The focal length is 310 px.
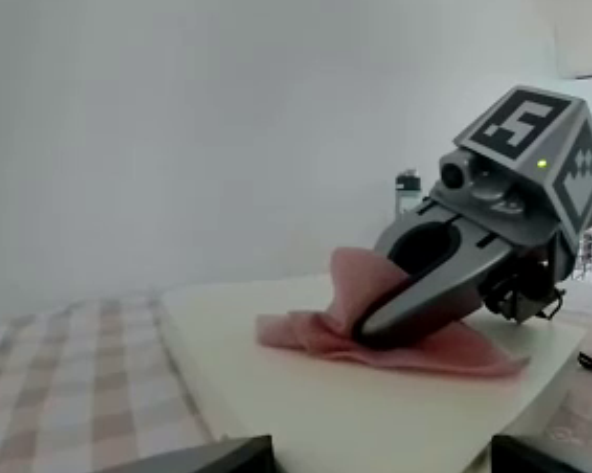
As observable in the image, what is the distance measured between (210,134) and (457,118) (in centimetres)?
85.7

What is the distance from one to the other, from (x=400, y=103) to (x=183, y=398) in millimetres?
886

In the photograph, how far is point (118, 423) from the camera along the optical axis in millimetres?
202

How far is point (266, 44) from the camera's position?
640mm

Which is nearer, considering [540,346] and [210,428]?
[540,346]

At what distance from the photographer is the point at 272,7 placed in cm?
63.5

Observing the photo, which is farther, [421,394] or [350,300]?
[350,300]

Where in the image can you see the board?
(344,436)

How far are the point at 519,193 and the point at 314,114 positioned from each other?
0.618 m

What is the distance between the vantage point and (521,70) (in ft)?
4.366

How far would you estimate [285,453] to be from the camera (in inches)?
4.38

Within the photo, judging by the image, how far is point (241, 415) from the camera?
13.1 centimetres

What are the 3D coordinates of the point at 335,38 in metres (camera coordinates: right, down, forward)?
(0.074, -0.484, 0.722)

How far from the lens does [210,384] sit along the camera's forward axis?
0.156m

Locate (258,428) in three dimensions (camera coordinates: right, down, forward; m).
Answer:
(-0.020, 0.081, 0.124)

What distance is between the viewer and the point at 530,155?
5.31 inches

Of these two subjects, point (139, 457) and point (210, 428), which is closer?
point (139, 457)

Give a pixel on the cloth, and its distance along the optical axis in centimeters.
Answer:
(438, 352), 15.9 centimeters

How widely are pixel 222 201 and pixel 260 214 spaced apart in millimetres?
82
